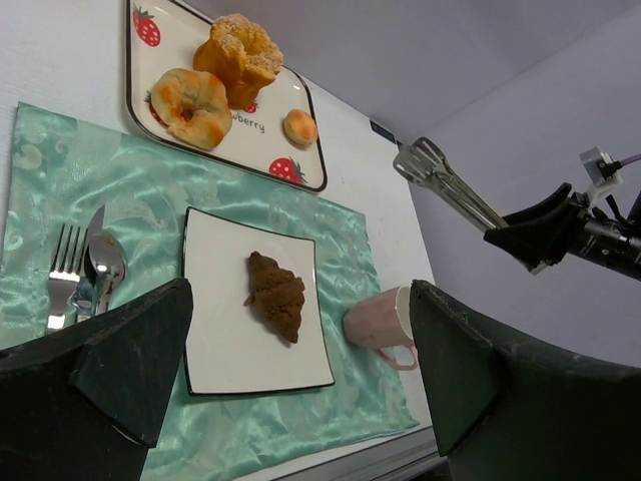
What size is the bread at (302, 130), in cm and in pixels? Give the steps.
Real size: about 6.5 cm
Opposite edges: (287, 115), (314, 142)
Size in pixels = sqrt((314 - 287)^2 + (142 - 115)^2) = 38 px
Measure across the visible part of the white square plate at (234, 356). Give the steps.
Real size: about 21.1 cm
Opposite edges: (256, 229), (260, 391)
Size in pixels = sqrt((260 - 256)^2 + (391 - 229)^2) = 162 px
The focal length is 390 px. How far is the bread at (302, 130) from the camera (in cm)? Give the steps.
Depth = focal length * real size / size in pixels = 390 * 6.5 / 38 = 66.7 cm
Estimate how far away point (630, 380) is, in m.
0.05
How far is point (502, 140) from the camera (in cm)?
90.7
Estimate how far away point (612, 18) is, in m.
0.79
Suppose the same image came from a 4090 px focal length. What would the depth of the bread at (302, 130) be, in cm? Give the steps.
Depth = focal length * real size / size in pixels = 4090 * 6.5 / 38 = 699.6 cm
